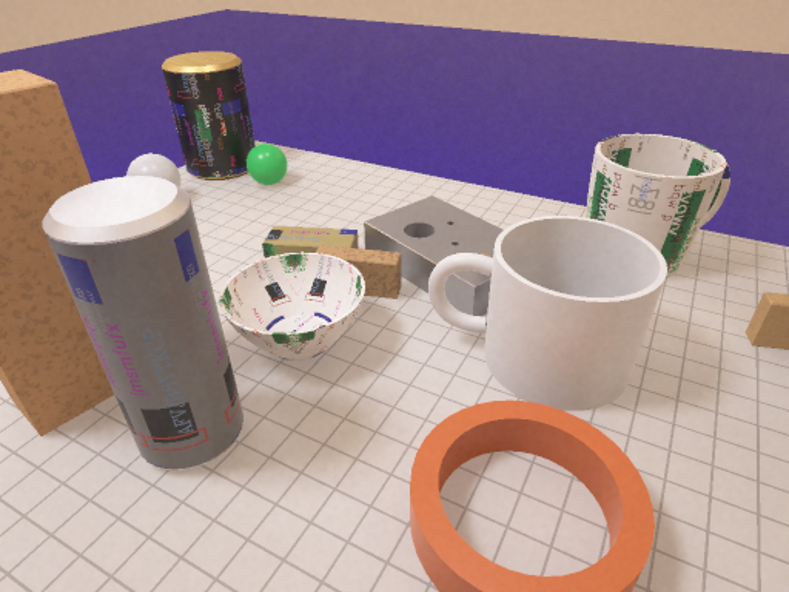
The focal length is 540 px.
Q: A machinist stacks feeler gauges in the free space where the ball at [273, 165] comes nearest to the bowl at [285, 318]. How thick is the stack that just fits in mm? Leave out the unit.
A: 194
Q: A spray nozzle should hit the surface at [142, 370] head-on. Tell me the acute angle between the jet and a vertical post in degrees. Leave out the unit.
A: 90
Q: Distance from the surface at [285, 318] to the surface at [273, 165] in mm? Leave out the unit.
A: 219
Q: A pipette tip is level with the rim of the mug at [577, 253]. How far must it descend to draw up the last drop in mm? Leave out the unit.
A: 72
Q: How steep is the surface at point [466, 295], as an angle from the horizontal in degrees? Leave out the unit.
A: 90
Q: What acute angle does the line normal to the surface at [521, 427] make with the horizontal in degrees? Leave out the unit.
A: 1
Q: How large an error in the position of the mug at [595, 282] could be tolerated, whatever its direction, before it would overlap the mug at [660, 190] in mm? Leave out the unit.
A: 63
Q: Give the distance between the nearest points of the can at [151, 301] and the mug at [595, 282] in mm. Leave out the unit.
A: 119
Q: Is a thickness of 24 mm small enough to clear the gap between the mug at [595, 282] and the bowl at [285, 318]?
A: yep
